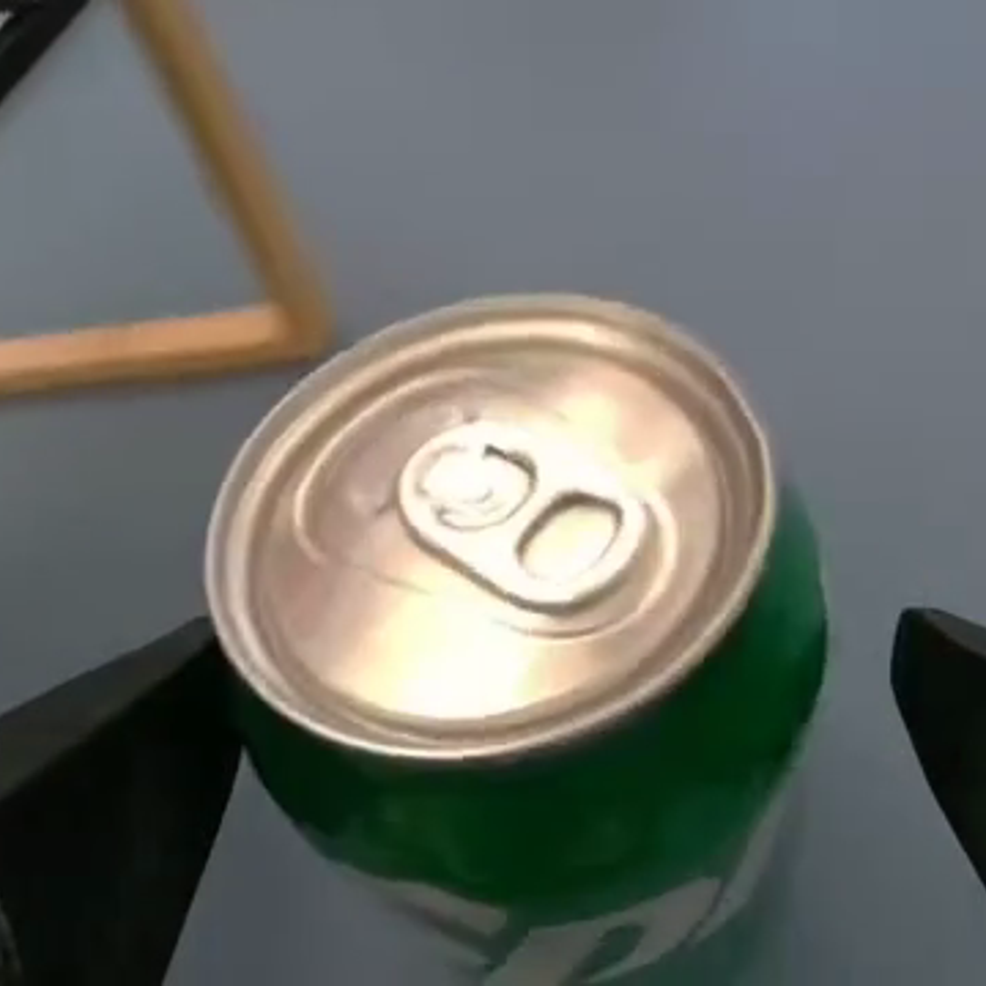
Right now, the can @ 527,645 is 0.03 meters from the gripper tips.
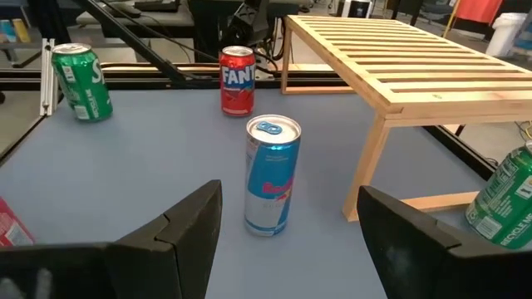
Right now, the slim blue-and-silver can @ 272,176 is 0.15 meters from the gripper tips.
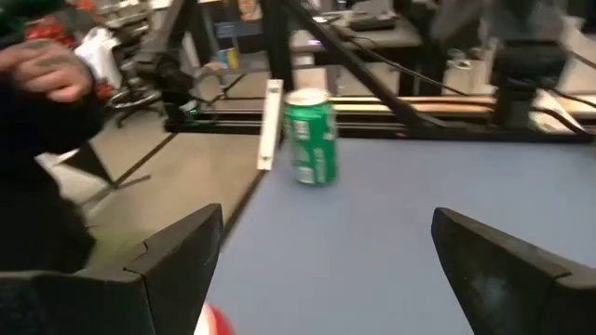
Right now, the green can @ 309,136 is 0.27 meters from the gripper tips.
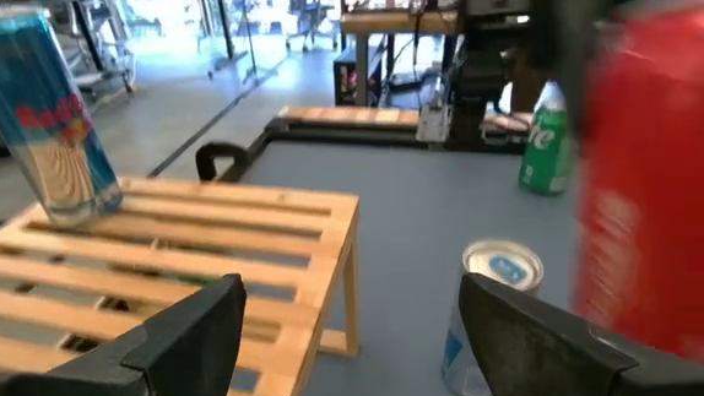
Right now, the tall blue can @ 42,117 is 0.24 meters from the gripper tips.
